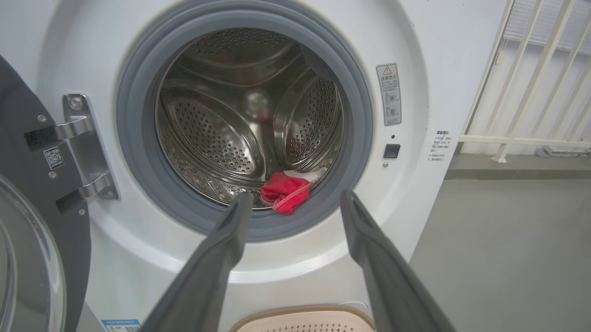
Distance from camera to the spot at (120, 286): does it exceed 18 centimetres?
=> yes
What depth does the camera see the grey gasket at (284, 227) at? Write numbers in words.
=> thirty-nine centimetres
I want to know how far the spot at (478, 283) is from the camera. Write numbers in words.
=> seventy-four centimetres
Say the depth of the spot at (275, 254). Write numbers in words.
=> forty-two centimetres
